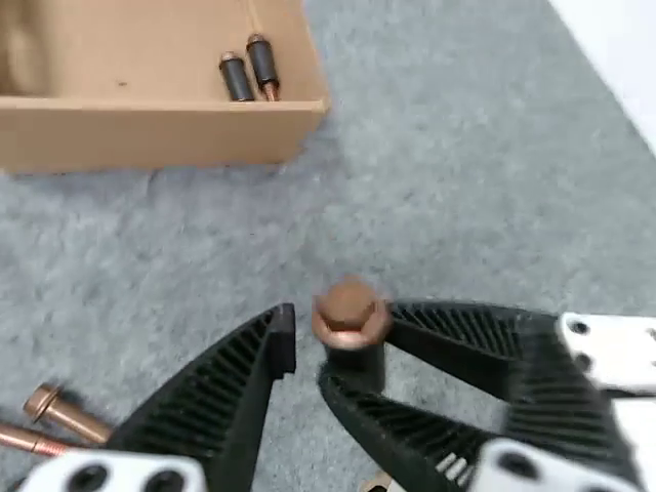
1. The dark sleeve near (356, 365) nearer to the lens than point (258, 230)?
yes
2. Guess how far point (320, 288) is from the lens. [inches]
12.7 in
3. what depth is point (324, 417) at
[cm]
28.5 cm
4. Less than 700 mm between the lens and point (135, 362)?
yes
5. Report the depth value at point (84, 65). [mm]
346 mm
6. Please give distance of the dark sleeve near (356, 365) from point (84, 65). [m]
0.324 m
